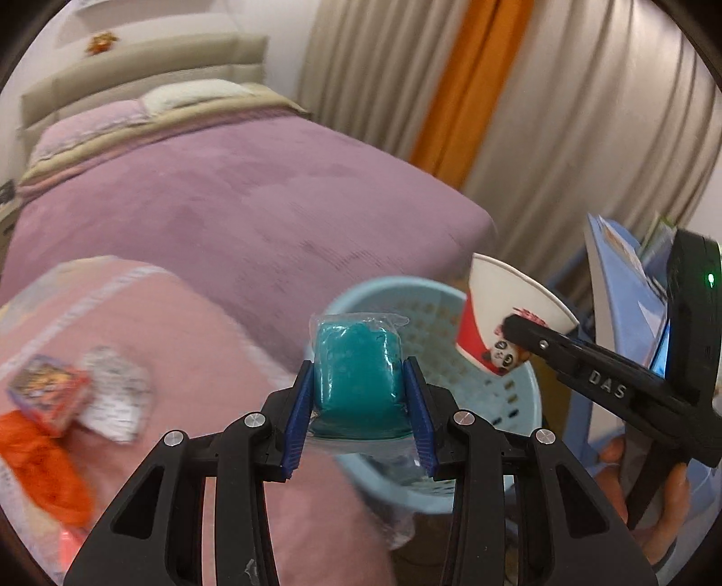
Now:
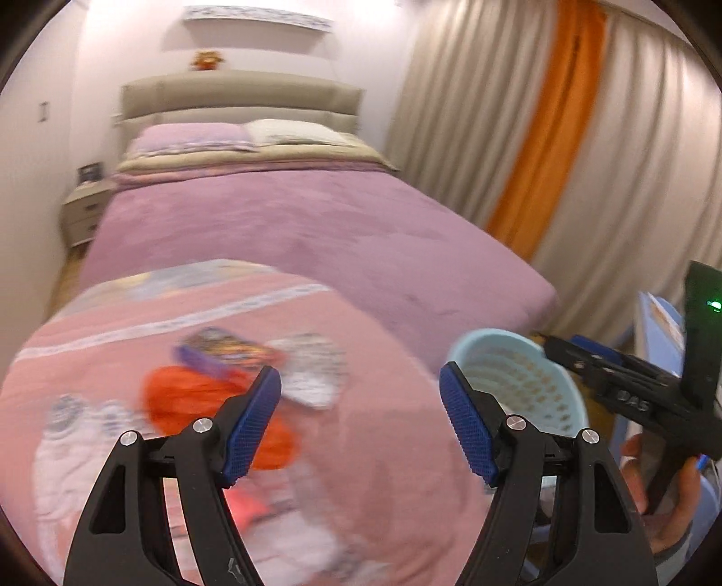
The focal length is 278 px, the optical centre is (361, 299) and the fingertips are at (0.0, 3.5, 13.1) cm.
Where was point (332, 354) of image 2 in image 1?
[125, 369]
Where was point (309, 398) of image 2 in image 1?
[113, 428]
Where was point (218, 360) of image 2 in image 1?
[26, 400]
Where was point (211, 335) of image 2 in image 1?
[35, 365]
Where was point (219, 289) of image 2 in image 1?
[54, 302]
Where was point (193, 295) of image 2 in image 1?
[35, 317]
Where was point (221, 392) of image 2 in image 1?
[25, 441]
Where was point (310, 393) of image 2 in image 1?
[115, 421]
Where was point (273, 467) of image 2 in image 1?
[76, 523]
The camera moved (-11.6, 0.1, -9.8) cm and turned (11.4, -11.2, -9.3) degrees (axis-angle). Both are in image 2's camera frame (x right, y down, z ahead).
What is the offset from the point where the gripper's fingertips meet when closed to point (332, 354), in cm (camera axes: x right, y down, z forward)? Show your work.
Same point in image 1: (125, 369)
Lens distortion: too large to triangulate
Depth ≈ 26.4 cm
Right of the camera ≈ -2.9 cm
Down from the camera ≈ 5.4 cm
From the fingertips = (right, down, depth) - fingertips = (-2.9, 5.4, 26.4) - (0.0, 3.5, 13.1) = (-2.9, 1.9, 13.3) cm
Between the fingers? no
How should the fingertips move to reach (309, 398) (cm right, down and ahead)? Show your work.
Same point in image 1: (113, 428)
Lens distortion: too large to triangulate
Depth ≈ 23.6 cm
Right of the camera ≈ -4.7 cm
Down from the camera ≈ 8.9 cm
From the fingertips = (right, down, depth) - fingertips = (-4.7, 8.9, 23.6) - (0.0, 3.5, 13.1) = (-4.7, 5.4, 10.5) cm
Between the fingers? no
